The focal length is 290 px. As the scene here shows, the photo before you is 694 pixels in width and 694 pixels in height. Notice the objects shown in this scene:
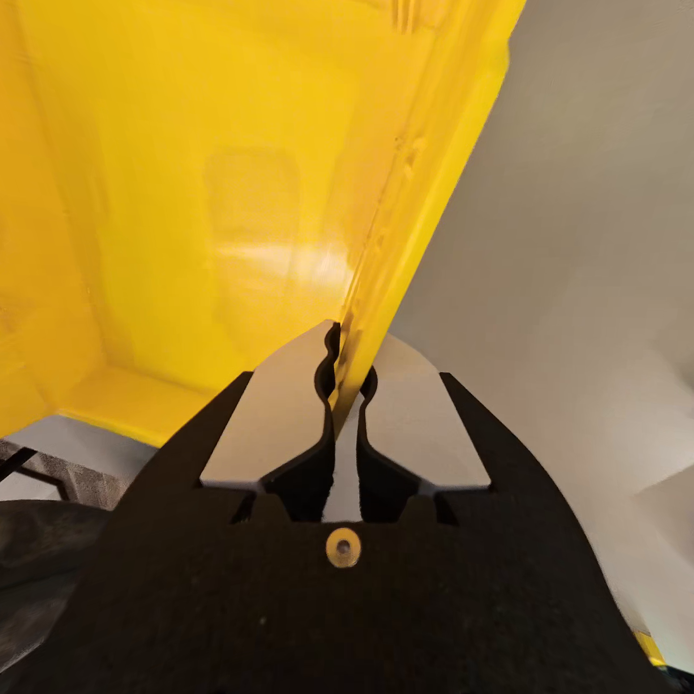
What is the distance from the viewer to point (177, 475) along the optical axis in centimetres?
6.4

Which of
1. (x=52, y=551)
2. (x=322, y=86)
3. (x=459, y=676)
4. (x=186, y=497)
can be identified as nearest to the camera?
(x=459, y=676)

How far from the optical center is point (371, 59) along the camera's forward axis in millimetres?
124

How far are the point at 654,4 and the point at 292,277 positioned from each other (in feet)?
0.61

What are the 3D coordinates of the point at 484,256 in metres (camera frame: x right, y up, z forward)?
(0.078, 0.052, 0.166)

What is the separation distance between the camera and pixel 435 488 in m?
0.06

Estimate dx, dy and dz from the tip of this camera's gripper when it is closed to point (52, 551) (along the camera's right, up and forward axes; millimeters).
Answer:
(-409, -294, 262)

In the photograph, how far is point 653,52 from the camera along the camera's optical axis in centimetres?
11.6

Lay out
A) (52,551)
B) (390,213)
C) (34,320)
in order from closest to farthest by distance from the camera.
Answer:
(390,213) < (34,320) < (52,551)

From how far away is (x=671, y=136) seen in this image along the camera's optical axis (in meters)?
0.13

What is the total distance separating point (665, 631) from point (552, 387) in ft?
1.51

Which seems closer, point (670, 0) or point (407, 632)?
point (407, 632)

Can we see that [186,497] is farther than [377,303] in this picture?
No

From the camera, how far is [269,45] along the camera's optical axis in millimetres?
128

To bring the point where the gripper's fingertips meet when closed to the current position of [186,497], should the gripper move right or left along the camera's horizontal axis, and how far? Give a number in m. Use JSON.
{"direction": "left", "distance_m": 0.032}

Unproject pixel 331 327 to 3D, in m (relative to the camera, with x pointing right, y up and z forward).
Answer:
(-0.006, 0.008, 0.117)

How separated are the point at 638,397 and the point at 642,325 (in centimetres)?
5.9

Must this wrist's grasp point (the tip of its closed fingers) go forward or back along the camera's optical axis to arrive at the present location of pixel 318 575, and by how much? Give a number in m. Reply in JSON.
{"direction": "back", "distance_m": 0.097}

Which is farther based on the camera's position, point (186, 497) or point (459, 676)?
point (186, 497)

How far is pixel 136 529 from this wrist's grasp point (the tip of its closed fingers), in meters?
0.11

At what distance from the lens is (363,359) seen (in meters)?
0.09

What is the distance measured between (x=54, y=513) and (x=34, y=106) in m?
0.51

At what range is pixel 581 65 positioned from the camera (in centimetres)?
12.1

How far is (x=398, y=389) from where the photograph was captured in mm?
88

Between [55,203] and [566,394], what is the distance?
355mm

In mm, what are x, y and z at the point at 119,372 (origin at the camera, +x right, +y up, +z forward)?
(-195, -22, 250)

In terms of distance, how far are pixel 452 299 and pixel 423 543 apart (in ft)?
0.51
